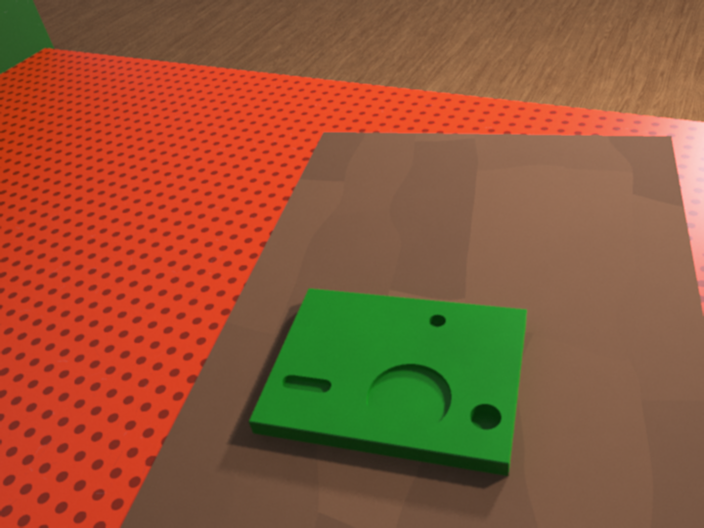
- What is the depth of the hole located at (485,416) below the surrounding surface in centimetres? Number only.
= 0.8
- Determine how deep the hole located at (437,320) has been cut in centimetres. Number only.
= 0.5
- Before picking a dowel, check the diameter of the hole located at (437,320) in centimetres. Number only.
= 1.0
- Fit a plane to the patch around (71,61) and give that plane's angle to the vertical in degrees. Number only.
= 90
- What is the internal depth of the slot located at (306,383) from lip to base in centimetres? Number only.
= 0.4
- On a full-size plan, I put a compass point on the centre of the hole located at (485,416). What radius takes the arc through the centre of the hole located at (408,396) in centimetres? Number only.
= 4.1
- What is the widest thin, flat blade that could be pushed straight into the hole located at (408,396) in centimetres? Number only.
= 4.4
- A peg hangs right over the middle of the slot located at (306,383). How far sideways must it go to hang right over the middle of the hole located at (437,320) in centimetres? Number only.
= 8.4
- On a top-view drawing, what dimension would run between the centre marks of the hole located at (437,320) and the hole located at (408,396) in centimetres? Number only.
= 5.6
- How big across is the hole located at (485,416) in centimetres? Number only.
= 1.6
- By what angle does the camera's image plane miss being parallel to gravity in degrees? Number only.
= 41
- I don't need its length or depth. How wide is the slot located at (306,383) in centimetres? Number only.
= 0.9
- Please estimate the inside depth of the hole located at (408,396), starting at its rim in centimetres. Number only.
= 0.4
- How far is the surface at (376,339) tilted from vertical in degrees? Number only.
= 90
